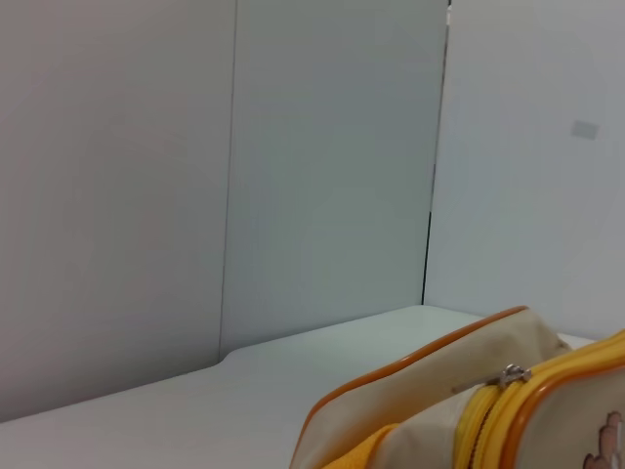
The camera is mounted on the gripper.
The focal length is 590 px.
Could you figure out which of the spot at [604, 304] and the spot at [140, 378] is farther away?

the spot at [604, 304]

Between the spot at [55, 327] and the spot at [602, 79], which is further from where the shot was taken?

the spot at [602, 79]

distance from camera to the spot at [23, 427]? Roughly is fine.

about 42 cm

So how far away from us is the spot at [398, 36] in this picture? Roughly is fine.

about 79 cm

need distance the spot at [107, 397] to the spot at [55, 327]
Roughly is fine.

about 7 cm

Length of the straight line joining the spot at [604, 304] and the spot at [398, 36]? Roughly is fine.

about 44 cm

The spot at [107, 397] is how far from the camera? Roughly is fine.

about 49 cm

